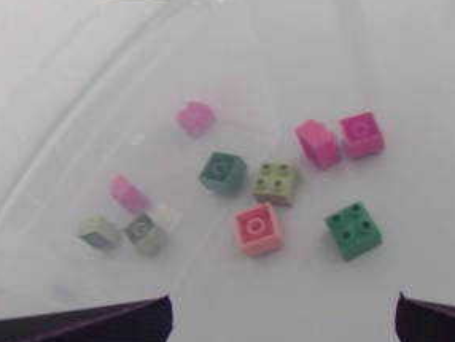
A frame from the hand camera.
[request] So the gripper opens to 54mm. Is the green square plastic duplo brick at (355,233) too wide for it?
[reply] Nope
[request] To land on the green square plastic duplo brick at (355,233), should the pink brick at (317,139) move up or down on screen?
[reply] Down
